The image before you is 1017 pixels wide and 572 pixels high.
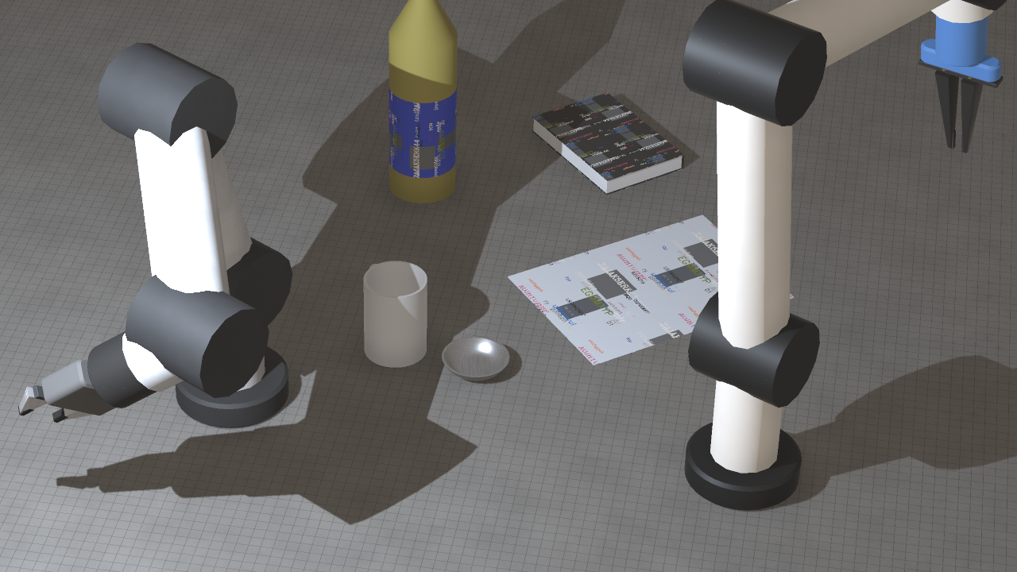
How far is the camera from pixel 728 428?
301.2 cm

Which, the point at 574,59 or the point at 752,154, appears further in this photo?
the point at 574,59

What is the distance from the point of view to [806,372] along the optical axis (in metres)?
2.99

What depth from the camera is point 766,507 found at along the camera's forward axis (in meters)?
3.04

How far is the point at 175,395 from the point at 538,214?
59.3 centimetres

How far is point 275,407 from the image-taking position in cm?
315.1

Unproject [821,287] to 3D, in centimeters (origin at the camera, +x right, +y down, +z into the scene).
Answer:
(39.6, 0.3, 339.5)

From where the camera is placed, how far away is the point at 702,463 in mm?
3051

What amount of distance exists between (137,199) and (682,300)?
2.413ft

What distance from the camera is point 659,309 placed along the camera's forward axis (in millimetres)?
3349

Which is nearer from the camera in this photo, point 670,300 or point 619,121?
point 670,300

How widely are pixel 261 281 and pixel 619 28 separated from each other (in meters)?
1.03

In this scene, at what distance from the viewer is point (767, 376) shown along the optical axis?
2.92 meters

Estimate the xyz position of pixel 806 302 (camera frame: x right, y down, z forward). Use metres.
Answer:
(0.375, 0.020, 3.369)

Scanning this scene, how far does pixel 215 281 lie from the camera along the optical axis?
9.177 feet

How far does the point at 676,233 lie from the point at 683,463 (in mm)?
468

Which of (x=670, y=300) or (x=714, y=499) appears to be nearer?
(x=714, y=499)
